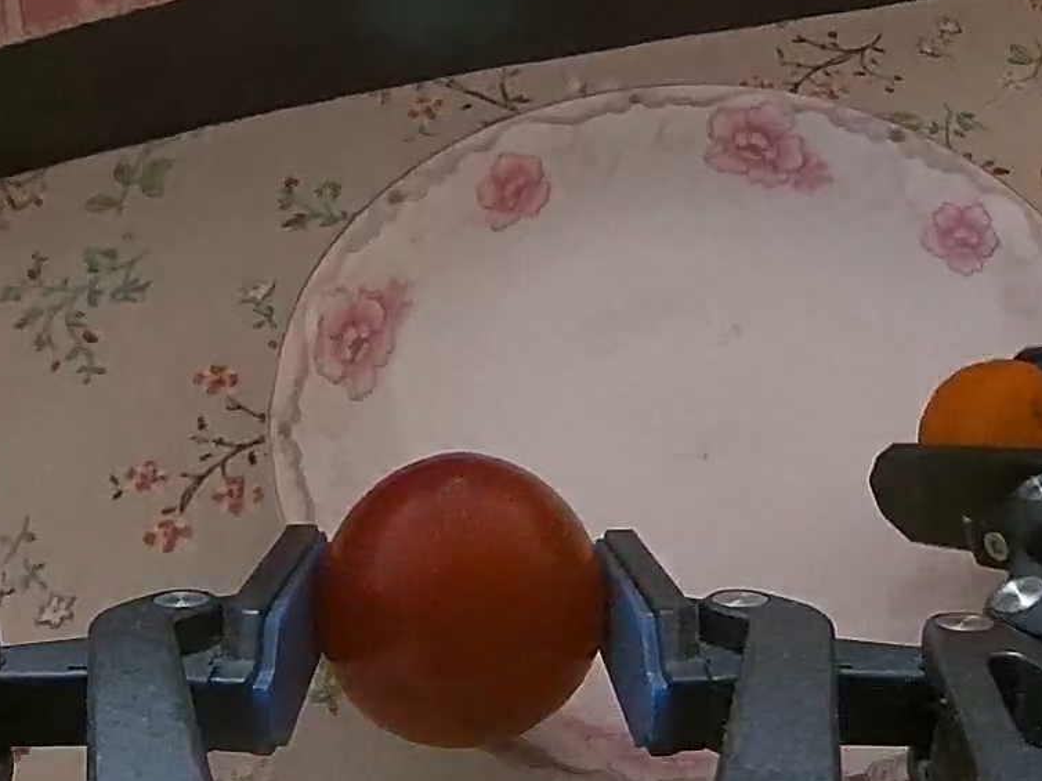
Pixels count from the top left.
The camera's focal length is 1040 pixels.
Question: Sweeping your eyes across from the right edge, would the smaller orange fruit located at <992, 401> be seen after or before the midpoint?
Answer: Before

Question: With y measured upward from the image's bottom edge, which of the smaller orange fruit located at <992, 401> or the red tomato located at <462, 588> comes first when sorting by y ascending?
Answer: The red tomato

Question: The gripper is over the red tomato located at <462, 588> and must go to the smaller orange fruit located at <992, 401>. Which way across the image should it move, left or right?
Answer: Right

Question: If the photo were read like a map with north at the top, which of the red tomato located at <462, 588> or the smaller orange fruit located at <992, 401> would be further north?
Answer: The smaller orange fruit

